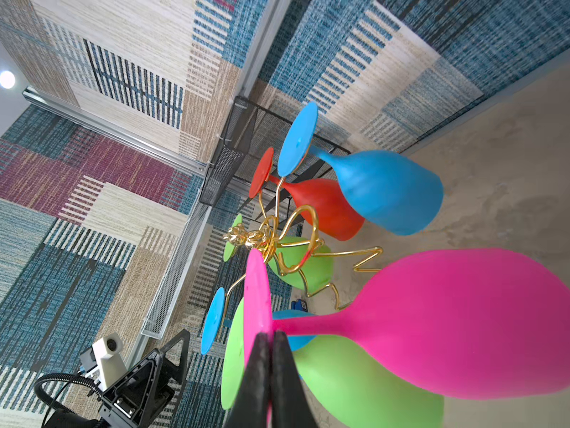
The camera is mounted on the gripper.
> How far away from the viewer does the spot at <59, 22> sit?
45.7 centimetres.
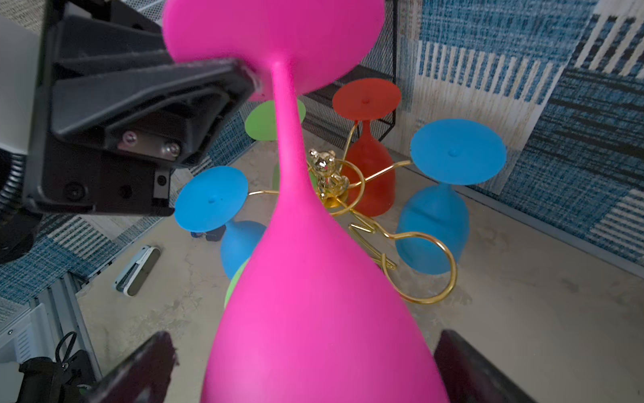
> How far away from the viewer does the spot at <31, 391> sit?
34.3 centimetres.
